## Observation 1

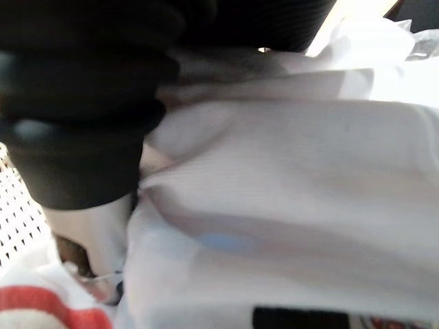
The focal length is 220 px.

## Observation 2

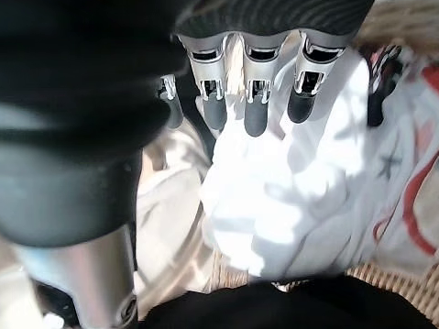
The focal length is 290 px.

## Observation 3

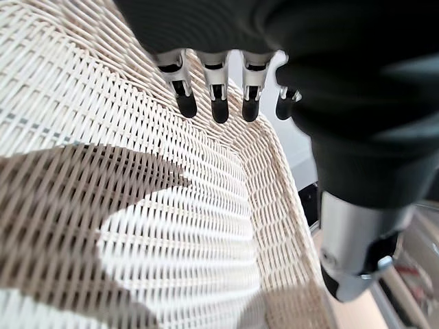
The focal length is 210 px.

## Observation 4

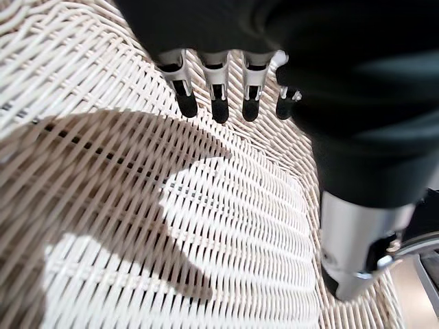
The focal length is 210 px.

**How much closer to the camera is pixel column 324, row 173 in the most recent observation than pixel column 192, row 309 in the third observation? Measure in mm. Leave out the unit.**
92

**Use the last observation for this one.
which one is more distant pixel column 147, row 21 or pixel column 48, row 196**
pixel column 48, row 196

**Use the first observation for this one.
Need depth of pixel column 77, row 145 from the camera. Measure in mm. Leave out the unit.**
79

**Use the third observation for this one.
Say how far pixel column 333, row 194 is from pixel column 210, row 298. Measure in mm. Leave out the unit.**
144

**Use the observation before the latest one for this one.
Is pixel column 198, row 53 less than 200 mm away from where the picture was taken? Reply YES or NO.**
YES

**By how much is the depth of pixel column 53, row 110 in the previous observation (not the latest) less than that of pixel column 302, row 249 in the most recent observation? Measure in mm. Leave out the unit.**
74

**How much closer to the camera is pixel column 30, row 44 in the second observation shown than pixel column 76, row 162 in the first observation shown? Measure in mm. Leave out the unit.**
31

